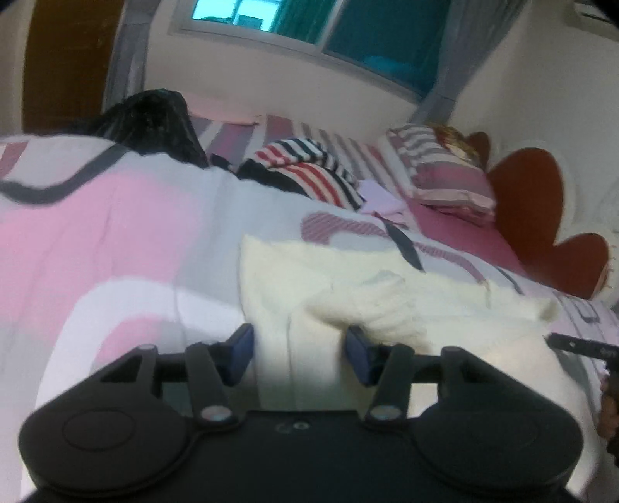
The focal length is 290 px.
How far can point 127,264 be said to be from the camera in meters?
0.16

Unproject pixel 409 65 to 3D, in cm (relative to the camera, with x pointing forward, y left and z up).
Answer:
(143.7, -68.8, 127.5)

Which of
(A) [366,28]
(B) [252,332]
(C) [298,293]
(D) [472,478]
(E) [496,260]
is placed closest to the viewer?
(D) [472,478]

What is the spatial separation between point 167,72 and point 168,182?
159.1 centimetres

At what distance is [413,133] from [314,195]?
107.9 centimetres

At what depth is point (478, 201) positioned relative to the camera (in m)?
1.18

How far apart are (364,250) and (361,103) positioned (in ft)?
5.37

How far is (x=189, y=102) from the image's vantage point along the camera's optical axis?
4.072 feet

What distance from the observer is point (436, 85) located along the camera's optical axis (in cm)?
143.3

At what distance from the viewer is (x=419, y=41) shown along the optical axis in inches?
51.87

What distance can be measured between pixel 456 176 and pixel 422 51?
3.234 ft

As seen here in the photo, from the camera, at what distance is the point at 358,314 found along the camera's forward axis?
0.529ft

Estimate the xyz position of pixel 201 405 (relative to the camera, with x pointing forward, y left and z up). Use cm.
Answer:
(6.3, 2.6, -3.6)

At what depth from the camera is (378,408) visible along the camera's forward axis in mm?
63

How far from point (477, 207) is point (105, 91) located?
209.7cm

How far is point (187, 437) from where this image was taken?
50mm

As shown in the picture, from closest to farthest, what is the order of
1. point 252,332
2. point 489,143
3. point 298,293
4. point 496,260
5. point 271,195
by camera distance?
point 252,332, point 298,293, point 271,195, point 496,260, point 489,143

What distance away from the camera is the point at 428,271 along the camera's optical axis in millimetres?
279

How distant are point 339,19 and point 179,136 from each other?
141.3cm

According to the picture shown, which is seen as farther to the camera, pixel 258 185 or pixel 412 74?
pixel 412 74

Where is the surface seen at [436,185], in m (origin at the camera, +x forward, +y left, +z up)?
(1.194, -0.616, 0.360)

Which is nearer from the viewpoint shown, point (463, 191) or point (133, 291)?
point (133, 291)

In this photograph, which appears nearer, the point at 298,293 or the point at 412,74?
the point at 298,293
